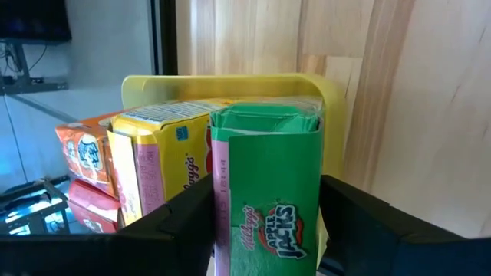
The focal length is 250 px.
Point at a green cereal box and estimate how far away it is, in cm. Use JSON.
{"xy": [268, 176], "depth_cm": 7.5}
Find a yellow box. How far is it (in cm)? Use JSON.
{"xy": [165, 153], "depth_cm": 11.5}
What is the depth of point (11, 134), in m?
3.49
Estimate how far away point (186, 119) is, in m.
0.12
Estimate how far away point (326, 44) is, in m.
0.18
